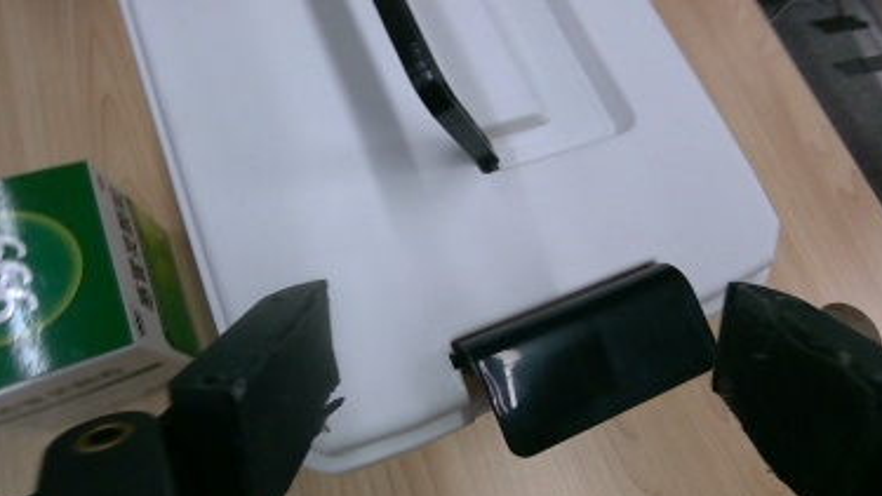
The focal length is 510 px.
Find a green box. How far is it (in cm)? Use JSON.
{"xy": [90, 334], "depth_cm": 19.0}
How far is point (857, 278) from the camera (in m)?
0.339
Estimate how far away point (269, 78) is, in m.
0.157
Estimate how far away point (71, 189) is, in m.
0.206
